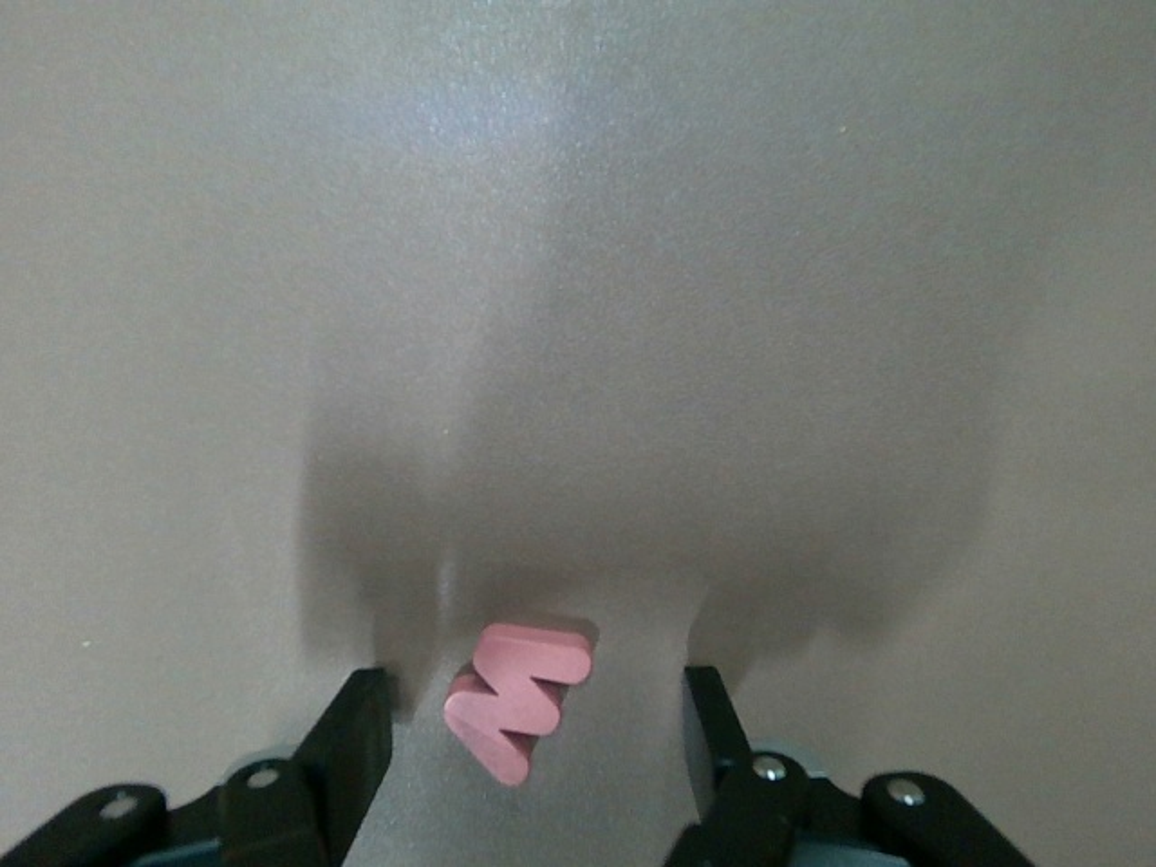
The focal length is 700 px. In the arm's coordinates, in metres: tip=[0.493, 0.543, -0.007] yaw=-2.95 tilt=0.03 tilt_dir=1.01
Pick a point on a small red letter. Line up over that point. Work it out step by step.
Small red letter: pixel (521, 696)
Where the gripper would land: (535, 690)
Gap right in the picture ≈ -0.002 m
Gap up in the picture ≈ 0.004 m
Picture right, in the arm's axes = (cos(yaw), sin(yaw)) = (cos(-2.95), sin(-2.95)) = (-0.982, -0.190)
Picture up, in the arm's axes = (-sin(yaw), cos(yaw)) = (0.190, -0.982)
Move = gap right × picture right + gap up × picture up = -0.002 × (-0.982, -0.190) + 0.004 × (0.190, -0.982) = (0.003, -0.004) m
Goal = tip + move = (0.493, 0.543) + (0.003, -0.004) = (0.496, 0.539) m
Length of the move = √(0.003² + (-0.004)²) = 0.005 m
Lined up before the move (within 0.02 m)? 0.005 < 0.02, so yes
